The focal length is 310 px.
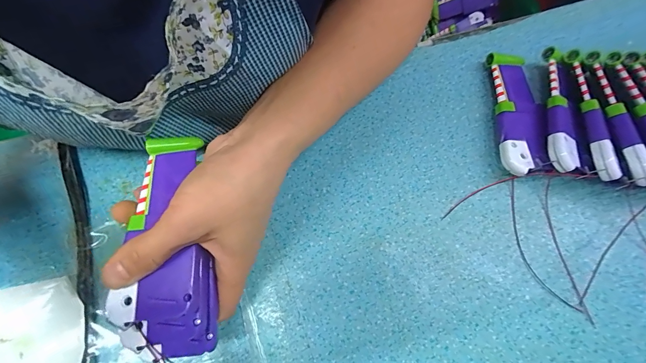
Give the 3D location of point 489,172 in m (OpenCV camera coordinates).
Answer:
(0.144, -0.008, 0.272)

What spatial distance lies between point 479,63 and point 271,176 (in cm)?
24.9

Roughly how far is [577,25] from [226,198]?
39.5 centimetres

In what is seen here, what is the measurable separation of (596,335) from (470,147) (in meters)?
0.17

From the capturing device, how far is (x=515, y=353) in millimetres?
228

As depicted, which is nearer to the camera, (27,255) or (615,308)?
(615,308)

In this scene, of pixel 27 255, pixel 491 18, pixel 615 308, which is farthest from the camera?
pixel 491 18

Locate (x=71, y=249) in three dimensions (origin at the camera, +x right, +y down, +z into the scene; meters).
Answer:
(-0.210, 0.057, 0.262)

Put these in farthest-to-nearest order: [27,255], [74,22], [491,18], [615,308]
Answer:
[491,18] > [27,255] > [615,308] > [74,22]

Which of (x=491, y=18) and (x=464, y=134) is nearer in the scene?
(x=464, y=134)

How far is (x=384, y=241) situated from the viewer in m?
0.26

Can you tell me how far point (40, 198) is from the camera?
0.923 feet

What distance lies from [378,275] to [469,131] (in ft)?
0.51

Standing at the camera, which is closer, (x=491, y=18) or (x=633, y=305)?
(x=633, y=305)

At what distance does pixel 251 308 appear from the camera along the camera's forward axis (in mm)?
244

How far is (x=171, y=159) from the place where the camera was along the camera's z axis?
0.22 m

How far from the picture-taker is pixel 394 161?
28.0 centimetres

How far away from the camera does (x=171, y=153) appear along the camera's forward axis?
0.22 metres

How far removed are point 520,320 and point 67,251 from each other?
365 mm

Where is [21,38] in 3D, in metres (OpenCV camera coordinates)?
(-0.152, -0.072, 0.158)

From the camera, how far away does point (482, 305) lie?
0.787 feet

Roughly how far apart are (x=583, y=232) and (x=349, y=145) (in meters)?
0.20

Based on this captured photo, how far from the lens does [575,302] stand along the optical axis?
9.37 inches
